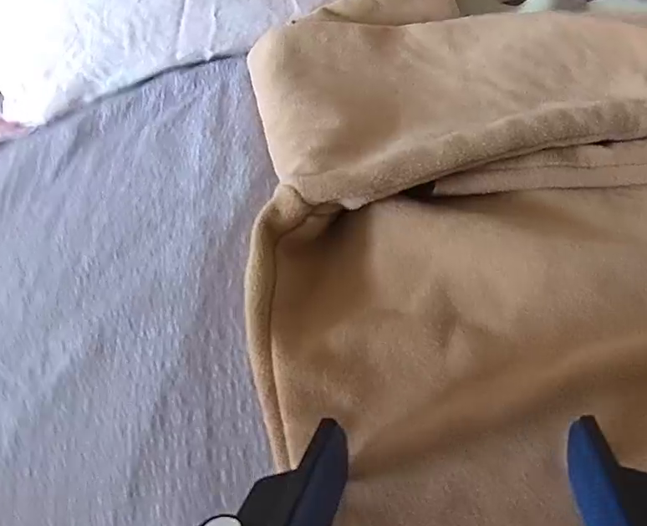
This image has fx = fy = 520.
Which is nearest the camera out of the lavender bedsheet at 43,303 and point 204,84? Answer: lavender bedsheet at 43,303
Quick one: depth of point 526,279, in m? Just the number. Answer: 0.142
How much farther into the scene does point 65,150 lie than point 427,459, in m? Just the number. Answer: 0.162
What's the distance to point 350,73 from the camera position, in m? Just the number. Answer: 0.238
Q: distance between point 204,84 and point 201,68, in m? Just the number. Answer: 0.018
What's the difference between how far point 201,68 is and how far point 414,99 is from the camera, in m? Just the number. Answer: 0.081
